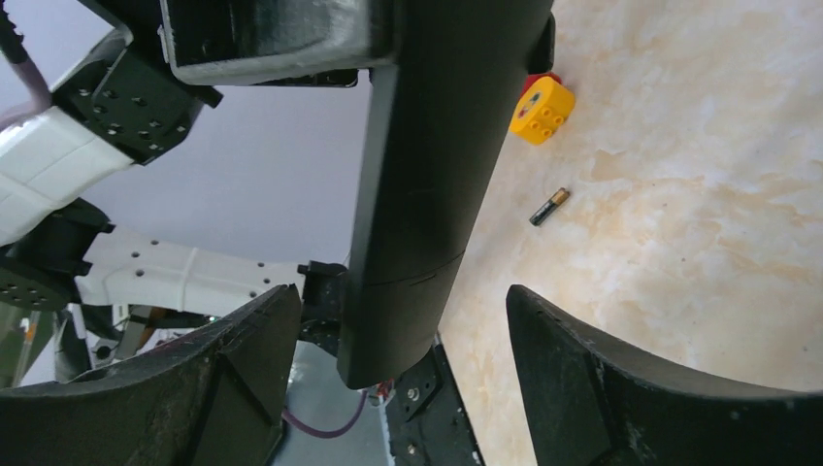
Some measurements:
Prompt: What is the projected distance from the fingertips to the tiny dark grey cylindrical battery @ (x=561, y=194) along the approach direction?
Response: 18.6 cm

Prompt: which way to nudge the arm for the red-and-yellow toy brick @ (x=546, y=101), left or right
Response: right

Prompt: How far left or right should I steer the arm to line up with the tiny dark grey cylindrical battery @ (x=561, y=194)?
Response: right by 13.7 cm

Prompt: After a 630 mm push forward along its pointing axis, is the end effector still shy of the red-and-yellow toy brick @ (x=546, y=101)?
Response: no

